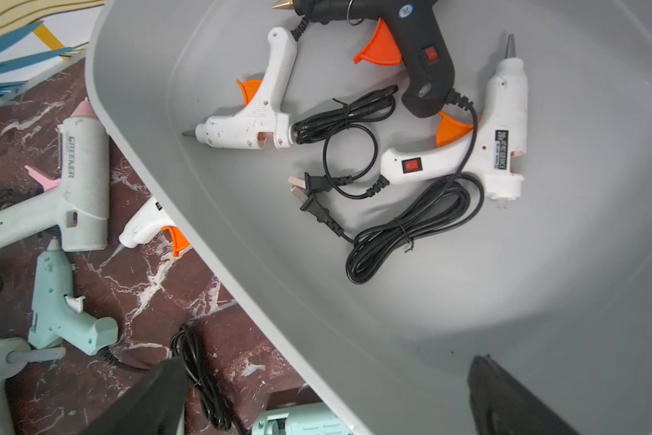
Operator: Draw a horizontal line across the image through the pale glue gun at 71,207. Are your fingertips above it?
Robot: No
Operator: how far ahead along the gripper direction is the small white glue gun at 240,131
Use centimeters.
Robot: 22.4 centimeters
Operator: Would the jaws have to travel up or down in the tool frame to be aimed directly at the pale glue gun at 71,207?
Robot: Down
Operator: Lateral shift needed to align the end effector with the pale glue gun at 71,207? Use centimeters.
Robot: Left 27.0 centimeters
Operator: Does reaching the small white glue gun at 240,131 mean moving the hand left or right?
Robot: Left
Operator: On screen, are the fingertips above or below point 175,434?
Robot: Above
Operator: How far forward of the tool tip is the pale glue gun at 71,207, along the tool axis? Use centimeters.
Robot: 21.7 centimeters
